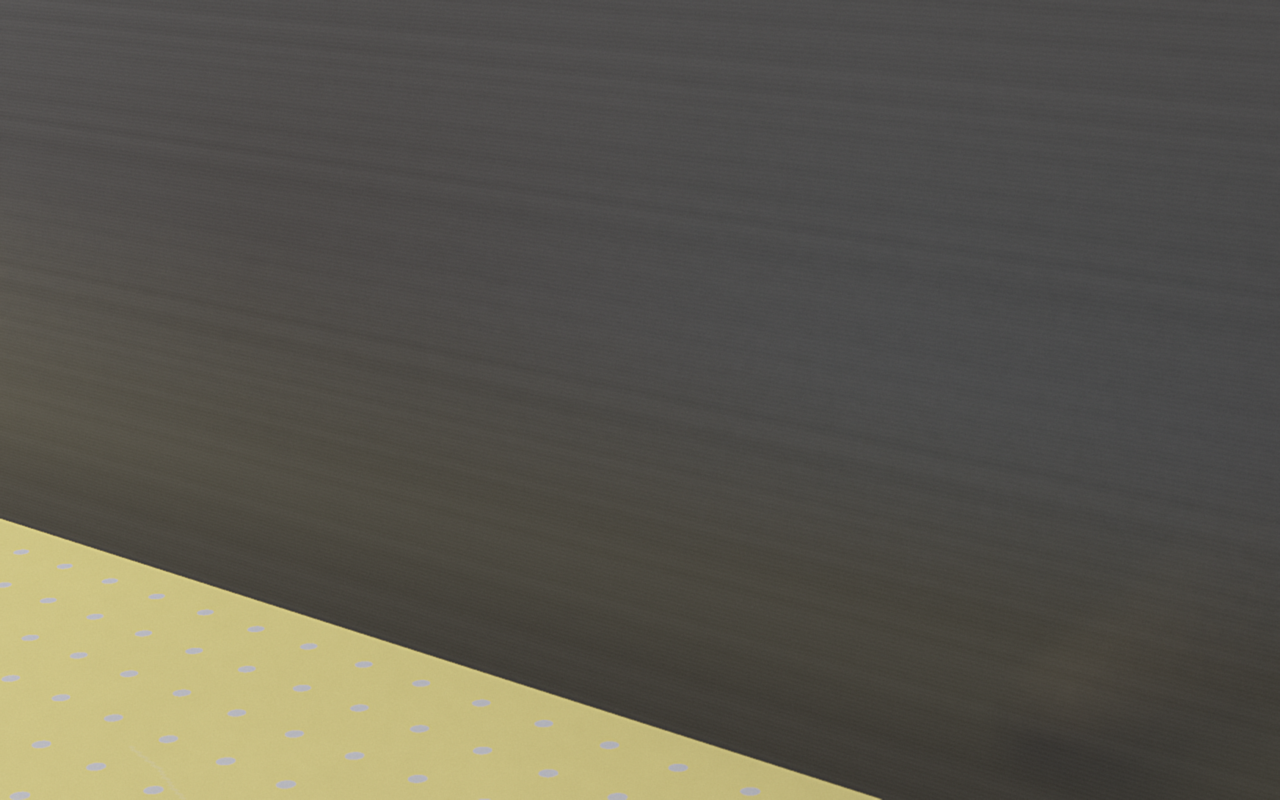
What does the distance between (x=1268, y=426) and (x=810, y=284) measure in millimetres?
68

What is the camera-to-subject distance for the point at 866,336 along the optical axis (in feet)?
1.074

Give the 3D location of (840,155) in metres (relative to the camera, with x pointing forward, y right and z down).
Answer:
(0.324, 0.026, -0.032)

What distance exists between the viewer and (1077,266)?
0.996 feet

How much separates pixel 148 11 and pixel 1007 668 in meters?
0.189

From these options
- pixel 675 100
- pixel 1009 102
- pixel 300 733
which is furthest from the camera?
pixel 300 733

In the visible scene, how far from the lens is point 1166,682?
0.307 m

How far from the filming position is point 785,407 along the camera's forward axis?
0.339 meters

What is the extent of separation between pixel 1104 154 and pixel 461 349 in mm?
119

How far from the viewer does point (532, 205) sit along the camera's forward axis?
36.3cm

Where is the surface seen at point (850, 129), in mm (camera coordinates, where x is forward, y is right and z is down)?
(322, 28, -36)

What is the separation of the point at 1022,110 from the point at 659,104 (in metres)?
0.059

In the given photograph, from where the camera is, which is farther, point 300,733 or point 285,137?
point 285,137

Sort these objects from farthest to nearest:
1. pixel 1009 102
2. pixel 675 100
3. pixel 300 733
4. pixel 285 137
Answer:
pixel 285 137 > pixel 300 733 > pixel 675 100 > pixel 1009 102

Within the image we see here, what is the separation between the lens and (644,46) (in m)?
0.343

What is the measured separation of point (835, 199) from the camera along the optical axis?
0.326 metres

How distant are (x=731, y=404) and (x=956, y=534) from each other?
4.0 centimetres

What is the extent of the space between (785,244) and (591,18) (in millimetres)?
45

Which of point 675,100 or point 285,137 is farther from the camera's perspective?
point 285,137

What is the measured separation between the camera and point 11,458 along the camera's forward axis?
1.536 ft

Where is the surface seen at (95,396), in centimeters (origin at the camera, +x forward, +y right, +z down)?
(44.6, -9.9, -0.1)

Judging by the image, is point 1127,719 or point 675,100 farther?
point 675,100

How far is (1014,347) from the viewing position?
312 mm
